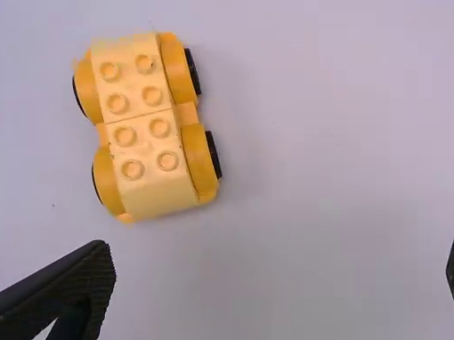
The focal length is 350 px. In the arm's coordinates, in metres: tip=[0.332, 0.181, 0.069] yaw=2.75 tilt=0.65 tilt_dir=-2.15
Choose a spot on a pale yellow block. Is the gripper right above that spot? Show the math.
Pale yellow block: at (130, 79)
Going straight down, the gripper lands at: (254, 227)
Offset right in the picture ≈ -0.061 m
Offset up in the picture ≈ 0.071 m
Picture right, in the arm's axes = (cos(yaw), sin(yaw)) = (cos(2.75), sin(2.75)) = (-0.924, 0.382)
Picture up, in the arm's axes = (-sin(yaw), cos(yaw)) = (-0.382, -0.924)
Move = offset right × picture right + offset up × picture up = -0.061 × (-0.924, 0.382) + 0.071 × (-0.382, -0.924) = (0.029, -0.089) m
Target = tip + move = (0.332, 0.181) + (0.029, -0.089) = (0.361, 0.092) m
Distance to move = √(0.029² + (-0.089)²) = 0.094 m
Lined up (within 0.02 m)? 0.094 ≥ 0.02, so no
